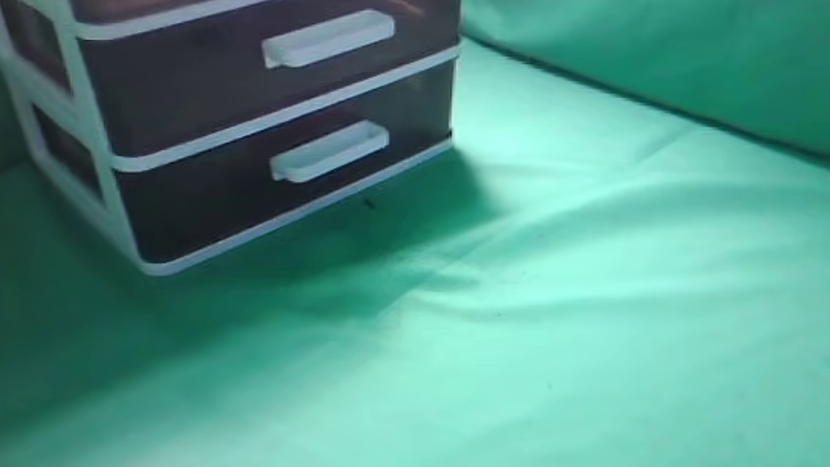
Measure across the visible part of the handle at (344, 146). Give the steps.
Actual size ≈ 10.6 cm
Edges: (273, 176), (386, 130)
Size in the image = √((386 - 273)² + (176 - 130)²) = 122 px
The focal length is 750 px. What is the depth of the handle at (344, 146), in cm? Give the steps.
Distance = focal length · actual size / size in the image = 750 · 10.6 / 122 = 65.2 cm
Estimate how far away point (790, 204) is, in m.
0.704
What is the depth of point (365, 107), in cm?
64.6
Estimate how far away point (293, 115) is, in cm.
59.0
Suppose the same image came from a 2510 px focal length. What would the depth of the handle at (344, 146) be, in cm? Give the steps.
Distance = focal length · actual size / size in the image = 2510 · 10.6 / 122 = 218.1 cm
